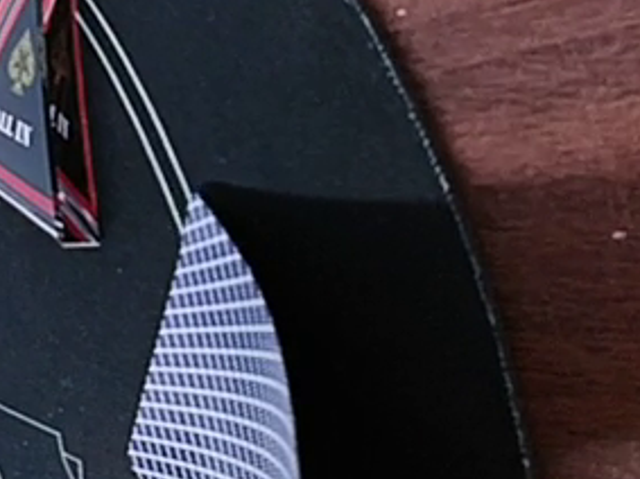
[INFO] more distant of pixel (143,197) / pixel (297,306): pixel (143,197)
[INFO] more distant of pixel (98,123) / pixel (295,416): pixel (98,123)
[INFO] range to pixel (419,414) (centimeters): 10.6
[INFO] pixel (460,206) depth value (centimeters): 10.2
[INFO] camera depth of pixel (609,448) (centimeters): 9.1
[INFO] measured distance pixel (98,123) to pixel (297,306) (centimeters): 6.2
